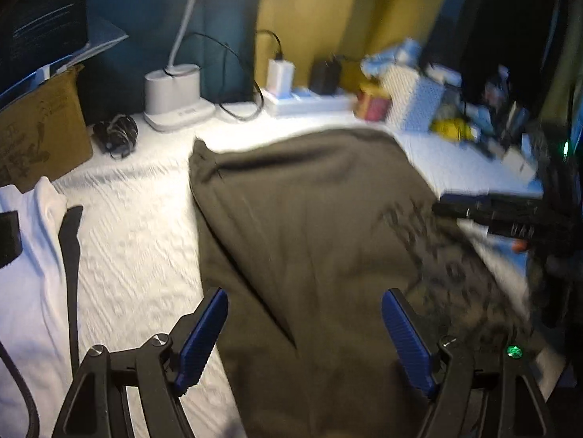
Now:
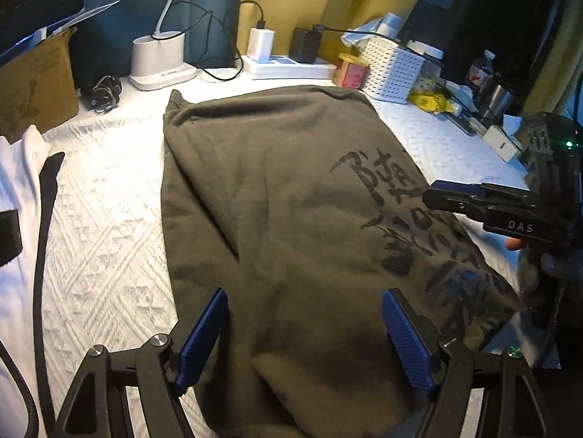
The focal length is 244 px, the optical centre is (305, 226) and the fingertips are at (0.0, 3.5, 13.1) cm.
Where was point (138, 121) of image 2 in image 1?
[161, 172]
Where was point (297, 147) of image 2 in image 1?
[334, 205]
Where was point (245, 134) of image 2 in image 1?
[279, 193]
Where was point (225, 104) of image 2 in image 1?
[254, 157]
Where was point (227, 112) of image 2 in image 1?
[256, 165]
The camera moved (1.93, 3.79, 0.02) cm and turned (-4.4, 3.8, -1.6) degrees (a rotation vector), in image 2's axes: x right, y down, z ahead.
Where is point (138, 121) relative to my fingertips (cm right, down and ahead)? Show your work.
Match in image 1: (161, 172)
Lens distortion: too large to triangulate
Depth by eye ≈ 21.0 cm
Right of the camera ≈ -19.0 cm
Down from the camera ≈ -12.0 cm
From the fingertips = (right, down, depth) - fingertips = (-19.0, -12.0, 21.0) - (0.0, 3.5, 13.1) = (-19.0, -15.5, 7.9) cm
Is that point where the fingertips would close? no
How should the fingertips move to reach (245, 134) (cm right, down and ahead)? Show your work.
Match in image 1: (279, 193)
Lens distortion: too large to triangulate
Depth by eye ≈ 20.4 cm
Right of the camera ≈ -5.4 cm
Down from the camera ≈ -8.3 cm
From the fingertips = (right, down, depth) - fingertips = (-5.4, -8.3, 20.4) - (0.0, 3.5, 13.1) = (-5.4, -11.8, 7.3) cm
Is that point where the fingertips would close? no
